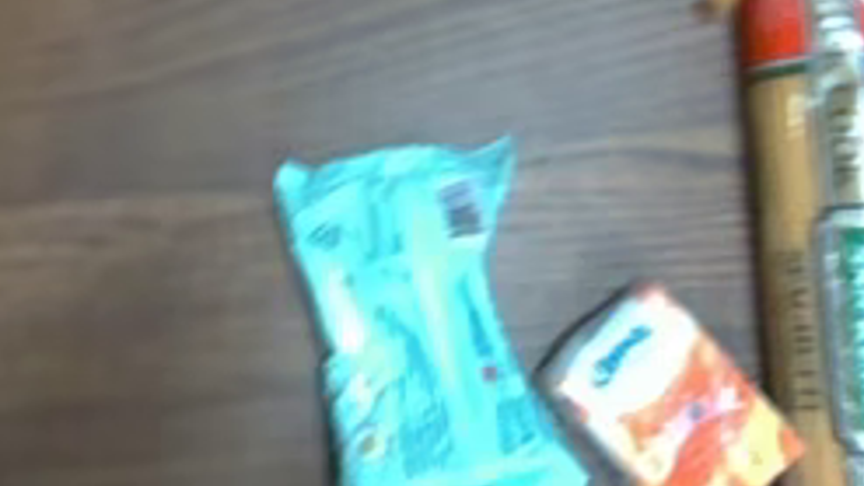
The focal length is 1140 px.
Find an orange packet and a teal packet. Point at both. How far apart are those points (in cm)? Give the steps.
Orange packet: at (648, 386), depth ≈ 37.7 cm
Teal packet: at (449, 438), depth ≈ 37.6 cm
Difference across the image ≈ 6.9 cm
Depth difference = 37.7 - 37.6 = 0.1 cm
Total distance = √(difference across the image² + depth difference²) = √(6.9² + 0.1²) = 6.9 cm
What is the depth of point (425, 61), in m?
0.42
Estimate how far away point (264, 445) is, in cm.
40.5
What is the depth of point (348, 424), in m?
0.38
